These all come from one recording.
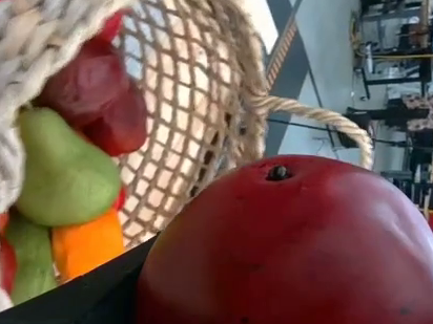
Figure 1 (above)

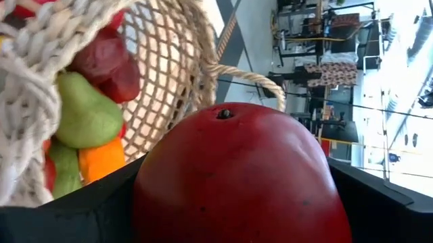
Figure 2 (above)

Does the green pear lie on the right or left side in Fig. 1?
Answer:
left
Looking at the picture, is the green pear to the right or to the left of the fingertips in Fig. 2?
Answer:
left
